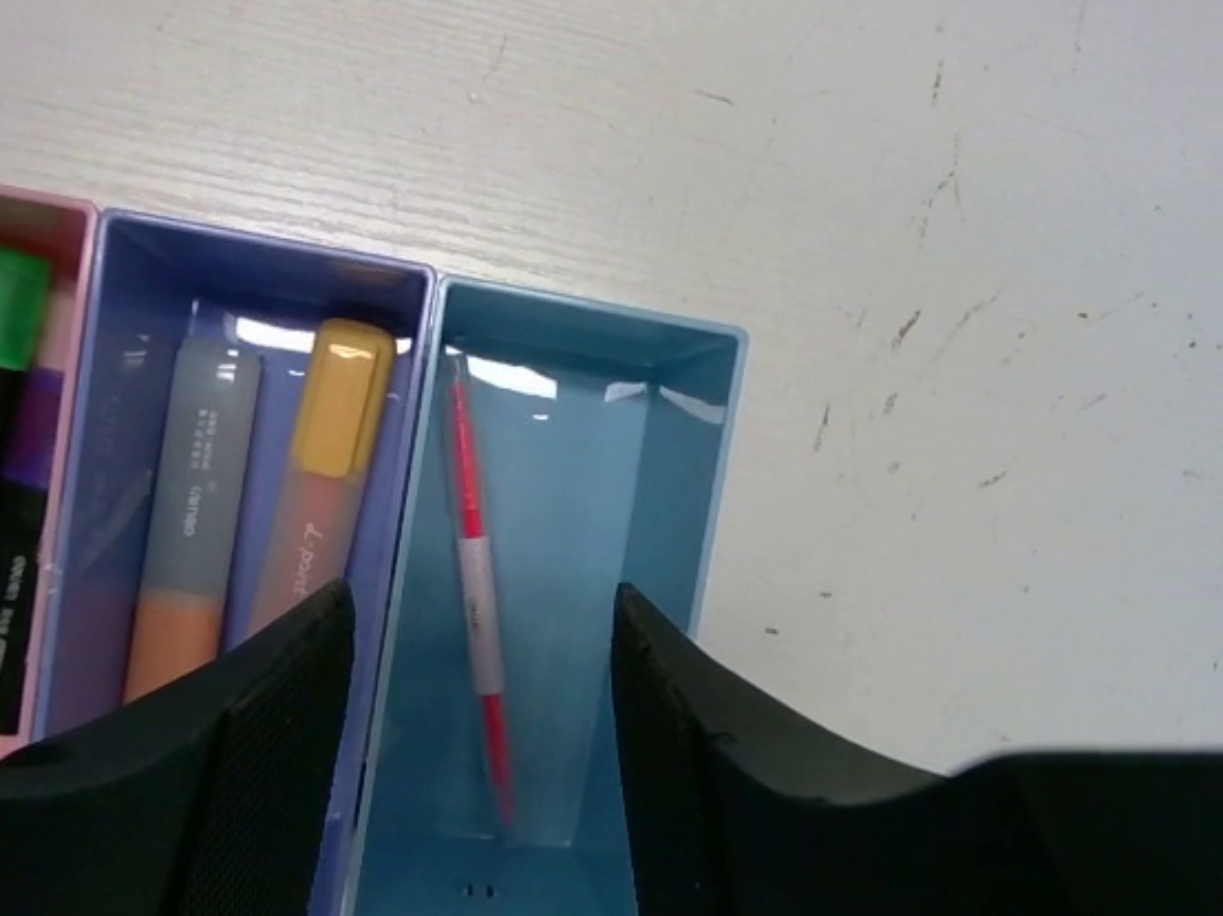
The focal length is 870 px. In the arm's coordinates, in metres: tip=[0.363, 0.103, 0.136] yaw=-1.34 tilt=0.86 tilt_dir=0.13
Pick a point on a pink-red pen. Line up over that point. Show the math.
Pink-red pen: at (480, 605)
Going straight down, the gripper lands at: (456, 551)
Gap right in the picture ≈ 0.007 m
Gap up in the picture ≈ -0.017 m
Picture right, in the arm's axes = (cos(yaw), sin(yaw)) = (cos(-1.34), sin(-1.34)) = (0.229, -0.973)
Picture up, in the arm's axes = (-sin(yaw), cos(yaw)) = (0.973, 0.229)
Move = gap right * picture right + gap up * picture up = 0.007 * (0.229, -0.973) + (-0.017) * (0.973, 0.229) = (-0.015, -0.011) m
Target = tip + move = (0.363, 0.103) + (-0.015, -0.011) = (0.348, 0.092) m
Distance to move = sqrt((-0.015)^2 + (-0.011)^2) = 0.019 m
Lined up to begin with (within 0.02 m)? 0.019 < 0.02, so yes
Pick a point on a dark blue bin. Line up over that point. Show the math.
Dark blue bin: at (252, 241)
Going straight down, the gripper lands at: (456, 551)
Gap right in the picture ≈ -0.047 m
Gap up in the picture ≈ 0.074 m
Picture right, in the arm's axes = (cos(yaw), sin(yaw)) = (cos(-1.34), sin(-1.34)) = (0.229, -0.973)
Picture up, in the arm's axes = (-sin(yaw), cos(yaw)) = (0.973, 0.229)
Move = gap right * picture right + gap up * picture up = -0.047 * (0.229, -0.973) + 0.074 * (0.973, 0.229) = (0.061, 0.063) m
Target = tip + move = (0.363, 0.103) + (0.061, 0.063) = (0.424, 0.166) m
Distance to move = sqrt(0.061^2 + 0.063^2) = 0.088 m
Lined up to begin with (within 0.02 m)? 0.088 >= 0.02, so no
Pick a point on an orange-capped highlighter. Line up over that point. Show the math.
Orange-capped highlighter: at (330, 495)
Going straight down, the gripper lands at: (456, 551)
Gap right in the picture ≈ -0.036 m
Gap up in the picture ≈ 0.017 m
Picture right, in the arm's axes = (cos(yaw), sin(yaw)) = (cos(-1.34), sin(-1.34)) = (0.229, -0.973)
Picture up, in the arm's axes = (-sin(yaw), cos(yaw)) = (0.973, 0.229)
Move = gap right * picture right + gap up * picture up = -0.036 * (0.229, -0.973) + 0.017 * (0.973, 0.229) = (0.008, 0.039) m
Target = tip + move = (0.363, 0.103) + (0.008, 0.039) = (0.371, 0.142) m
Distance to move = sqrt(0.008^2 + 0.039^2) = 0.040 m
Lined up to begin with (within 0.02 m)? 0.040 >= 0.02, so no
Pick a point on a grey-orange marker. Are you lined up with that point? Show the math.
Grey-orange marker: at (197, 550)
Going straight down, the gripper lands at: (456, 551)
Gap right in the picture ≈ -0.074 m
Gap up in the picture ≈ 0.001 m
Picture right, in the arm's axes = (cos(yaw), sin(yaw)) = (cos(-1.34), sin(-1.34)) = (0.229, -0.973)
Picture up, in the arm's axes = (-sin(yaw), cos(yaw)) = (0.973, 0.229)
Move = gap right * picture right + gap up * picture up = -0.074 * (0.229, -0.973) + 0.001 * (0.973, 0.229) = (-0.016, 0.072) m
Target = tip + move = (0.363, 0.103) + (-0.016, 0.072) = (0.347, 0.175) m
Distance to move = sqrt((-0.016)^2 + 0.072^2) = 0.074 m
Lined up (within 0.02 m)? 0.074 >= 0.02, so no
